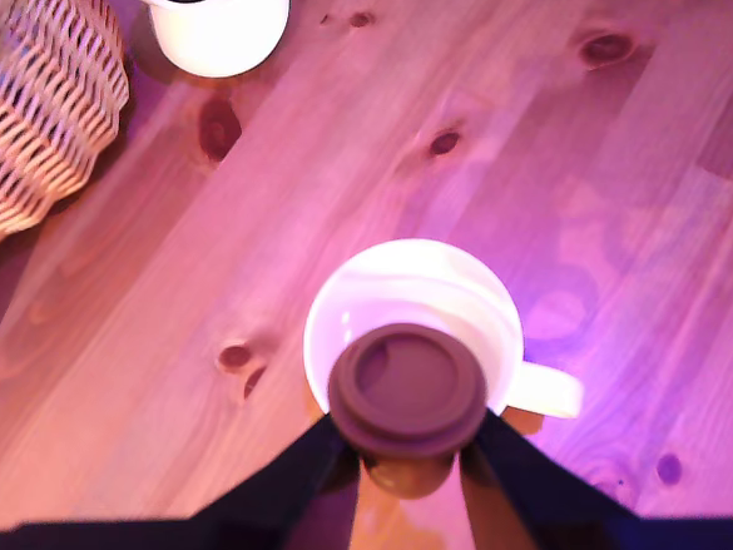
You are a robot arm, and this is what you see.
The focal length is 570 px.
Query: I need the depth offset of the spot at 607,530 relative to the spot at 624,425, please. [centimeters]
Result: -20.8cm
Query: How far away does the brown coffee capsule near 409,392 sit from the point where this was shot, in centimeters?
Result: 9.5cm
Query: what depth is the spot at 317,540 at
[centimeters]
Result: 9.2cm
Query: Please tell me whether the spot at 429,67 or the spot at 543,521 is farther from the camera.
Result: the spot at 429,67
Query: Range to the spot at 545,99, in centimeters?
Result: 32.1cm
